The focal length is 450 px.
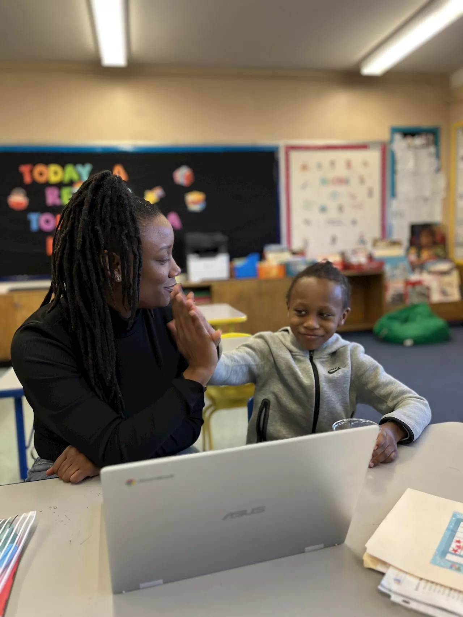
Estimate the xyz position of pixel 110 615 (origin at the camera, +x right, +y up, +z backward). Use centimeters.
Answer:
(-16, -40, -60)

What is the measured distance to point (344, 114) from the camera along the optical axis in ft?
16.2

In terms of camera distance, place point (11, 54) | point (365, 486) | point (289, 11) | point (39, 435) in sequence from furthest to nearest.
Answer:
point (11, 54) > point (289, 11) > point (39, 435) > point (365, 486)

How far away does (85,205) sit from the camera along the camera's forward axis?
95 centimetres

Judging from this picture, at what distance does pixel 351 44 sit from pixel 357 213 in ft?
5.59

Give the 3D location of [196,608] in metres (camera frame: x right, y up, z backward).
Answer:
(-0.05, -0.40, -0.60)

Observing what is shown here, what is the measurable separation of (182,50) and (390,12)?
1776 mm

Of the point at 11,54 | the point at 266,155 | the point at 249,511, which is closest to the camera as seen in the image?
the point at 249,511

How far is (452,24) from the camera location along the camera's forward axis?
149 inches

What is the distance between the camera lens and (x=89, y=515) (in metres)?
0.81

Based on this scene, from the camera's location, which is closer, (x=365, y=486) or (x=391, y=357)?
(x=365, y=486)

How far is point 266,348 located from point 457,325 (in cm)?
464

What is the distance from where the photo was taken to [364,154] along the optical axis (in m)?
5.05

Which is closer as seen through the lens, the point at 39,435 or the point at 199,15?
the point at 39,435

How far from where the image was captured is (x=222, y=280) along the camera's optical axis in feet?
15.0

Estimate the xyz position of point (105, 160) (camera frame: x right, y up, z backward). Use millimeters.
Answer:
(-1258, 1470, -4520)

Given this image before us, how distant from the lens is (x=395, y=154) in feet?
16.9

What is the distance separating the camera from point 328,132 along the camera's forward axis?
4930 millimetres

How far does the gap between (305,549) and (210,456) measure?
0.28 meters

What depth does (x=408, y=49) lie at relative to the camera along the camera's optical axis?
13.2 feet

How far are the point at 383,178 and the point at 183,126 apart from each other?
2.29m

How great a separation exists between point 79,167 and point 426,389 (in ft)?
12.1
